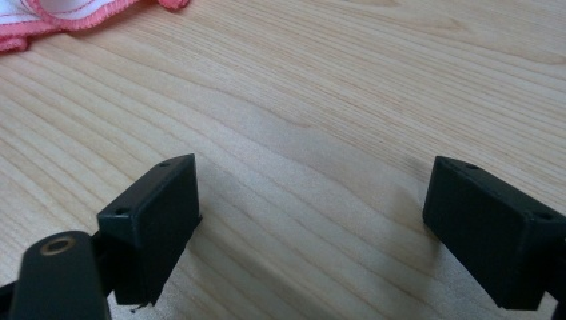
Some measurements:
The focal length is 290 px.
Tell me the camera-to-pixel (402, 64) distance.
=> 135 millimeters.
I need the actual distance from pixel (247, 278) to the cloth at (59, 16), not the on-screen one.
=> 158 millimeters.
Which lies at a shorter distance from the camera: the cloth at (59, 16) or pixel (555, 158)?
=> Pixel (555, 158).
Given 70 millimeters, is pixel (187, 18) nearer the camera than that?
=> No.
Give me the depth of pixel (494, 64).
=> 134 millimeters.
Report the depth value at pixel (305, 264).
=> 94 millimeters.
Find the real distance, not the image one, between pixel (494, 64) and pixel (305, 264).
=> 127 millimeters.
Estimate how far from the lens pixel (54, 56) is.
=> 139 millimeters.
